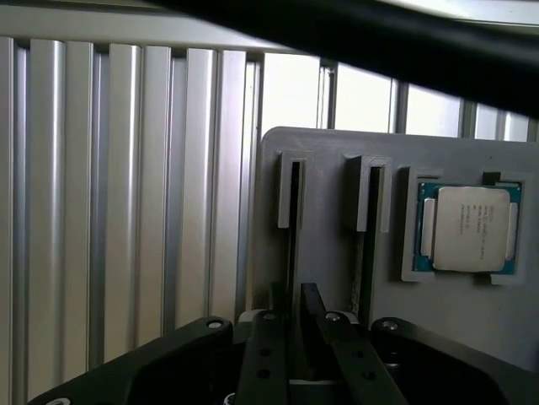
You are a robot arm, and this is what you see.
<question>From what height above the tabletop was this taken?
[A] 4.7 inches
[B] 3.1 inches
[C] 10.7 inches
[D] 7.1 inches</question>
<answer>D</answer>
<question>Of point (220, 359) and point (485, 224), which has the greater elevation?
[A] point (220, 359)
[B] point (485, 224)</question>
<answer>A</answer>
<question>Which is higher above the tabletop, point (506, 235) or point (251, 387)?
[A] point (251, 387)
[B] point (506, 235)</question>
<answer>A</answer>
